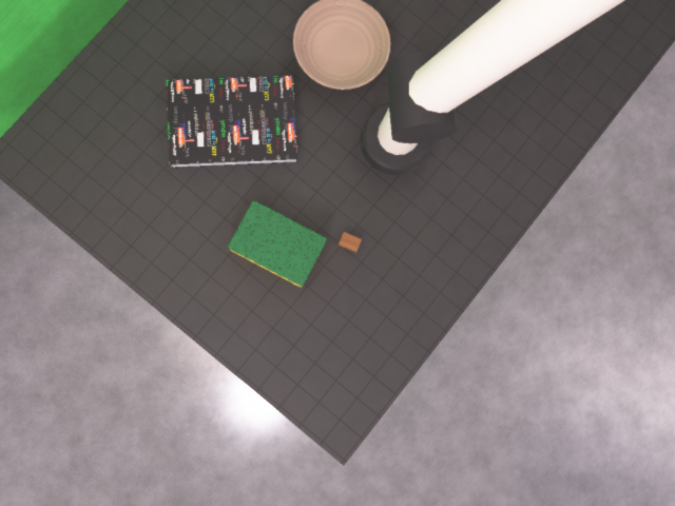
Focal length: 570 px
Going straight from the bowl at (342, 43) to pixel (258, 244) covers 31.7 cm.
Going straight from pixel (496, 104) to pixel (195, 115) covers 43.0 cm.
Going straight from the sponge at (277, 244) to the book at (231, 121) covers 18.3 cm.
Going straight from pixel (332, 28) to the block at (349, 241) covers 31.1 cm.
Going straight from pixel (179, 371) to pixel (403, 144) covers 97.4 cm.
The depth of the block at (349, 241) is 78.5 cm.
